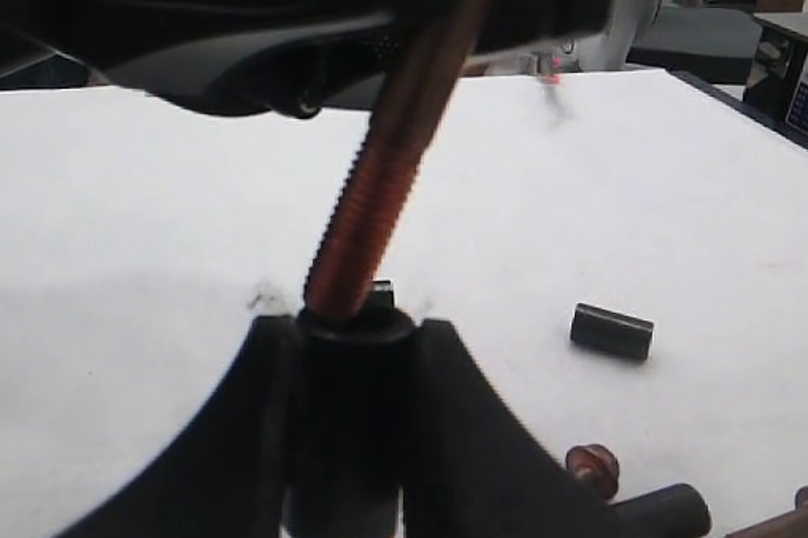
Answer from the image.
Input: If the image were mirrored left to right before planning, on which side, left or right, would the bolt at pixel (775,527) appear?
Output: left
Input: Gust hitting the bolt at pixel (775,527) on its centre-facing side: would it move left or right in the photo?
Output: right
